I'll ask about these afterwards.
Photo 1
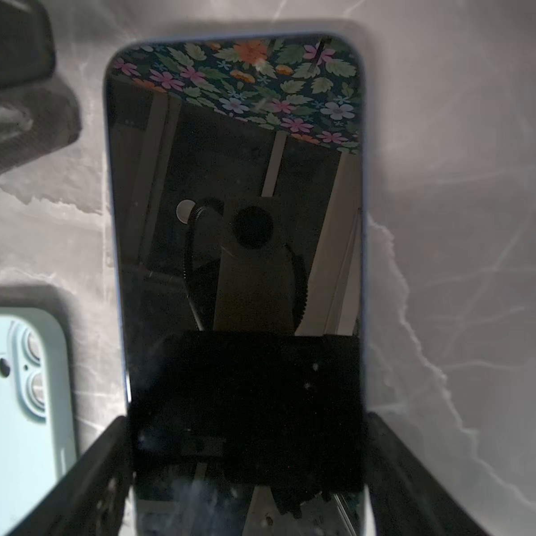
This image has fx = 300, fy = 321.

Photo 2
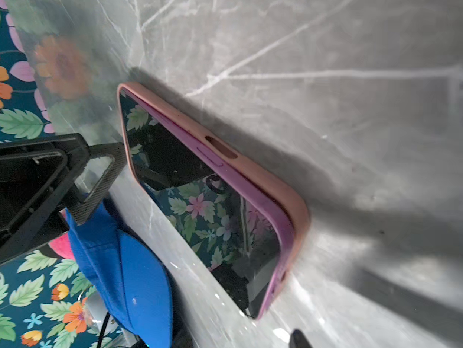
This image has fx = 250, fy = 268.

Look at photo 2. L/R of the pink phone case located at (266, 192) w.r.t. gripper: right
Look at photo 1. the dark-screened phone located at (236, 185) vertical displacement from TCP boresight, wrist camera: up 2.5 inches
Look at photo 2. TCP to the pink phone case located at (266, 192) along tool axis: 1.2 inches
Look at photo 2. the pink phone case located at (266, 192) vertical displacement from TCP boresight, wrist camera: up 1.8 inches
